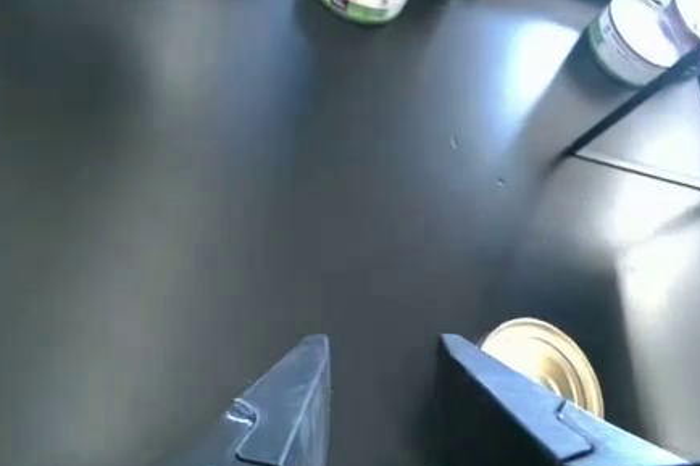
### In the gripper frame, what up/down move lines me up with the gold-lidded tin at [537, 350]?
down 91 millimetres

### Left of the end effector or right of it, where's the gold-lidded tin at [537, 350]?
right

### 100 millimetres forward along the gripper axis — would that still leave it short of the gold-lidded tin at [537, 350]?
yes

